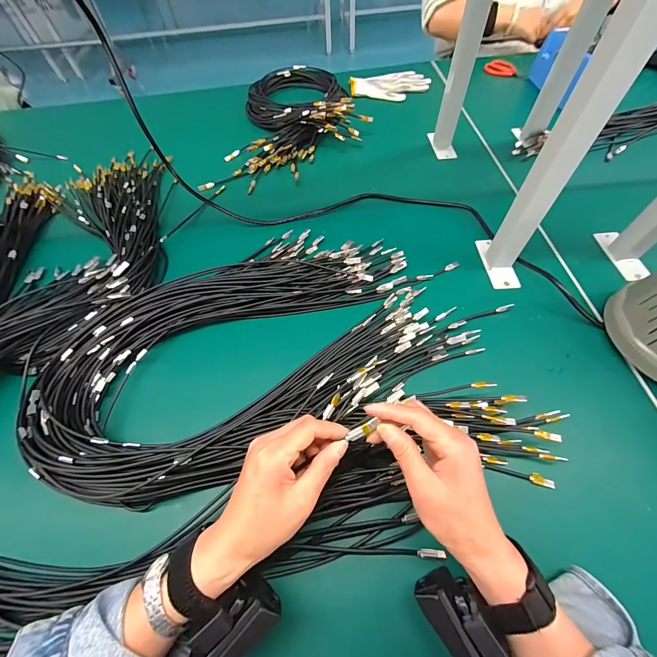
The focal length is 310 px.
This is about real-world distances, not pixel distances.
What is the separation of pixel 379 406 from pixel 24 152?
105.0 centimetres

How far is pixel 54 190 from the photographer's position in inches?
25.27

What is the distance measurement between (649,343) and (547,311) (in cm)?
10.5

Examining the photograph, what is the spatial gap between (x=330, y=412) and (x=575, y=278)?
0.414 m

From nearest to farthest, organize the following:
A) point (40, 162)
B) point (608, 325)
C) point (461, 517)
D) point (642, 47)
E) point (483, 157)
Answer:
point (461, 517), point (642, 47), point (608, 325), point (483, 157), point (40, 162)

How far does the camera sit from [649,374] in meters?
0.366

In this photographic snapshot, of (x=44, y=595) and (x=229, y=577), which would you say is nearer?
(x=229, y=577)

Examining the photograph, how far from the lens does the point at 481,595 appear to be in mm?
225

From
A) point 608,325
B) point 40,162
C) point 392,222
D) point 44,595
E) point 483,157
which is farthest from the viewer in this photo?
point 40,162

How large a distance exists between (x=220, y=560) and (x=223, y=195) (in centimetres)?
58.8

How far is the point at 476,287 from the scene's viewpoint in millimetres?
453

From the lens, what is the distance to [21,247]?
552 millimetres

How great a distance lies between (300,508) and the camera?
227mm

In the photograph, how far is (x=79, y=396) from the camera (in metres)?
0.376

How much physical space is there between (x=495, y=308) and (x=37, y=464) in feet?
1.854

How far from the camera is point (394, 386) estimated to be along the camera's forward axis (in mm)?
379

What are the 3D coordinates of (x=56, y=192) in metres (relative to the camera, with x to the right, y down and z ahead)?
(-0.567, -0.284, 0.641)

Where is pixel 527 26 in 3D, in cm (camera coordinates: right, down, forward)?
(52.7, -79.9, 81.6)

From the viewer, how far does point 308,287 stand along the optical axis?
0.460 meters

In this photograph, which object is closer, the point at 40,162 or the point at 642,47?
the point at 642,47

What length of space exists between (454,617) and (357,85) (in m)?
1.013

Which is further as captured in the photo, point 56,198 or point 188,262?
point 56,198

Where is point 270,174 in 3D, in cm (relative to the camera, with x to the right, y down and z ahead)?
(-12.0, -31.9, 63.7)
